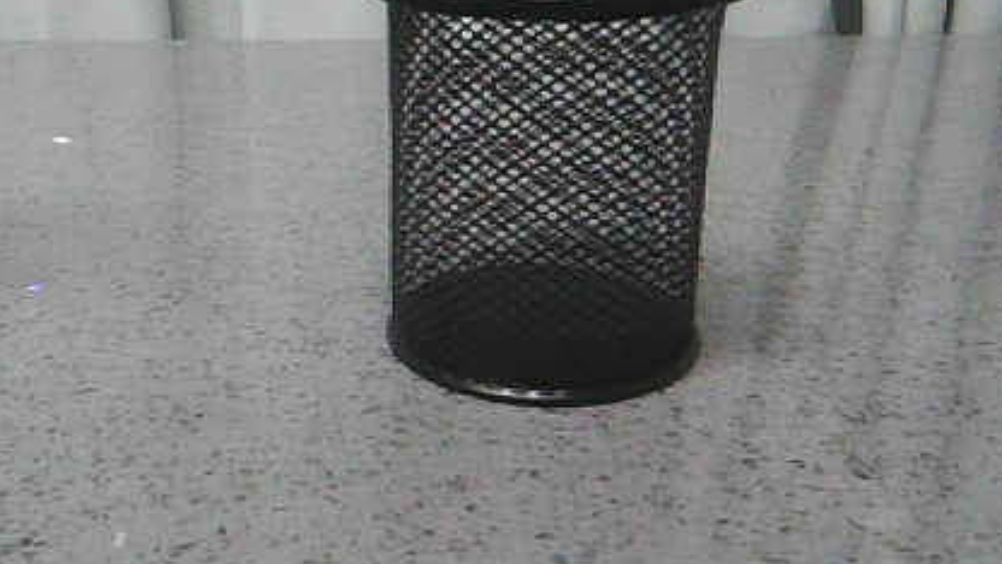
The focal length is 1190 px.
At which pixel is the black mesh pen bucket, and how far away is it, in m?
(552, 186), 0.260 m
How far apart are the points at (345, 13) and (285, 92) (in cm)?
5.7
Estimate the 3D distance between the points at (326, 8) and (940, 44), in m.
0.36
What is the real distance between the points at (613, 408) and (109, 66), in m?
0.48
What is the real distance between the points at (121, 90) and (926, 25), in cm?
46.6
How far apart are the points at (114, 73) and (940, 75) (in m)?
0.49
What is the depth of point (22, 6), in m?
0.70
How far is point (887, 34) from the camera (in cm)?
68.4
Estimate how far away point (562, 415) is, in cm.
27.7
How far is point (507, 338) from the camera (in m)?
0.28
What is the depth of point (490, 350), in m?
0.28
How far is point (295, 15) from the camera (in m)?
0.67
